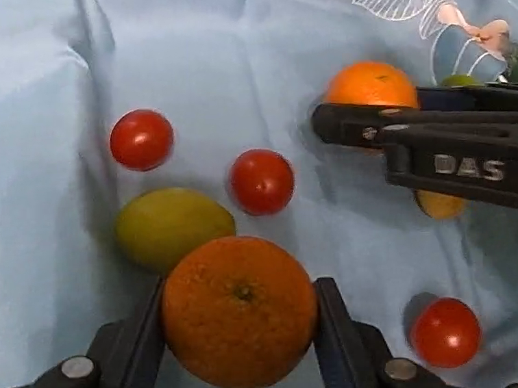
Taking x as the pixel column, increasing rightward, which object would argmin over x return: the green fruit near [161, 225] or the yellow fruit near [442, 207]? the green fruit
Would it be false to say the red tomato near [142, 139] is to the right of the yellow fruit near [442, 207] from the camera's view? yes
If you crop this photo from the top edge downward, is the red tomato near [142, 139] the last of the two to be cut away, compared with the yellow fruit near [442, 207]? no
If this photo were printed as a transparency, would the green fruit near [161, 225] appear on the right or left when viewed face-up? left
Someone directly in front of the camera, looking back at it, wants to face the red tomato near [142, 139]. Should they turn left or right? right
